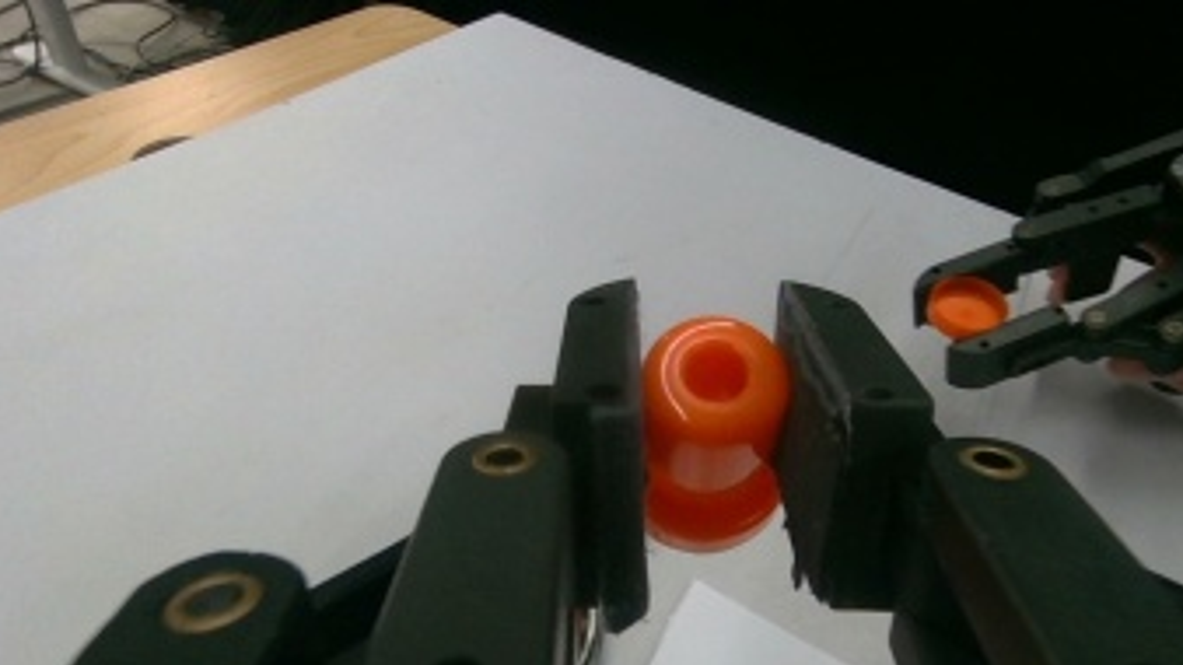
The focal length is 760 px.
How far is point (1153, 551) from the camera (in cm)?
28.9
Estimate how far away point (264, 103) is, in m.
0.431
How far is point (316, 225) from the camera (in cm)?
33.3
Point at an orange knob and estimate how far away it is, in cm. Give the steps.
Pixel: (712, 362)
Opposite edges: (715, 316), (715, 551)
Size in pixels = 551 - 316 = 235 px
Physical size ≈ 3.3 cm
Distance = focal length * physical size / size in pixels = 760 * 3.3 / 235 = 10.7 cm
